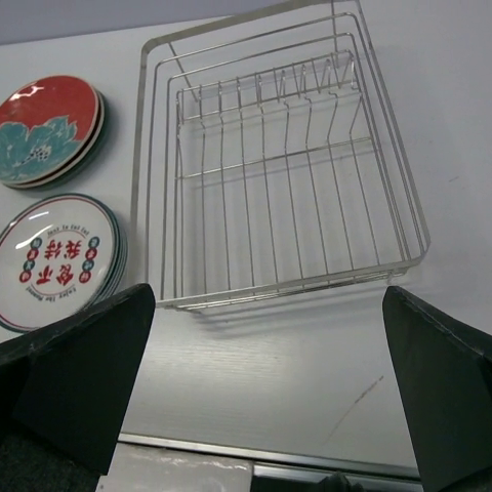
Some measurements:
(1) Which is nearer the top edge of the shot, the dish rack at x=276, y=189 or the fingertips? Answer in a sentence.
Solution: The dish rack at x=276, y=189 is closer to the top edge than the fingertips.
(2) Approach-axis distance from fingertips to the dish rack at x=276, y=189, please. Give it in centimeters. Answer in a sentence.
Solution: The remaining forward travel before the fingers are even with the dish rack is 33.0 centimeters.
